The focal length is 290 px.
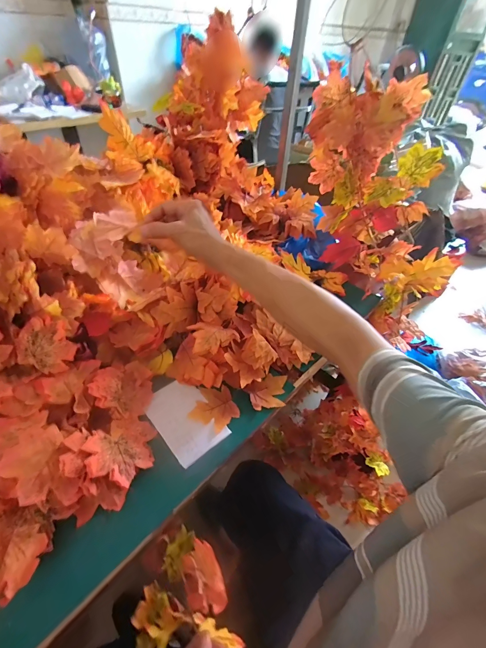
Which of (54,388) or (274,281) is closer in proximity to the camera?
(274,281)

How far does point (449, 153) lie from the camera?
164.8cm

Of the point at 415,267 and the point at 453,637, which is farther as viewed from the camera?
the point at 415,267

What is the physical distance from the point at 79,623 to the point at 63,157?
1128 millimetres

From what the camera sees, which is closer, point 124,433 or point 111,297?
point 124,433

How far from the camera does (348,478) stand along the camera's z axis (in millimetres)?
1016

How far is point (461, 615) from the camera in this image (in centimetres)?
17.8

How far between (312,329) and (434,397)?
0.485 ft

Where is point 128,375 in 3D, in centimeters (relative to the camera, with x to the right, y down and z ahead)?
(-19.1, 8.6, 48.8)

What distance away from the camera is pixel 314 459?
1.085 m

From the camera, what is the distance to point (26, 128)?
156.8 cm

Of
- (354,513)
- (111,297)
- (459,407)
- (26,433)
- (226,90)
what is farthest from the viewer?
(354,513)

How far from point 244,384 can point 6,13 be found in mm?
2462

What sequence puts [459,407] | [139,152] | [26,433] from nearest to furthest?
1. [459,407]
2. [26,433]
3. [139,152]

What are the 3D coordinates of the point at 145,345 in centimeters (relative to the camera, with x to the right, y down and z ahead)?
(-17.6, 3.8, 52.3)

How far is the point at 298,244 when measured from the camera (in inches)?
30.00

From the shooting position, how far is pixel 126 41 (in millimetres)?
1863

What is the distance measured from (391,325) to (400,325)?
0.066m

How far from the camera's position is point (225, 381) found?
0.535m

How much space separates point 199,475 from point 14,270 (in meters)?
0.410

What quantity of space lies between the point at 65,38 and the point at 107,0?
1.094 ft

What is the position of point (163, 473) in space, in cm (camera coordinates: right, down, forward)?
(-11.6, 21.9, 42.7)

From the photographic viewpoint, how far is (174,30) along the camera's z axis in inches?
78.25
